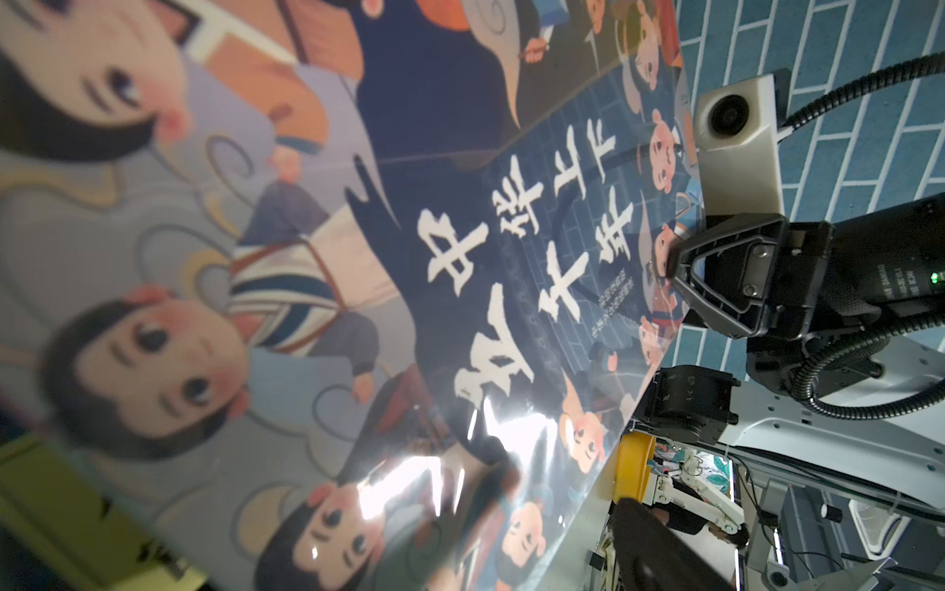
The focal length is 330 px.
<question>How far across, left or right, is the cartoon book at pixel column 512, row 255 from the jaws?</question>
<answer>Right 1.5 cm.</answer>
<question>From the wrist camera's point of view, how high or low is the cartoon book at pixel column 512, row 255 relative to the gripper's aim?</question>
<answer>Up 6.3 cm.</answer>
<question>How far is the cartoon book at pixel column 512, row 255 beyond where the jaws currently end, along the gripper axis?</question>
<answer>Approximately 2.5 cm.</answer>
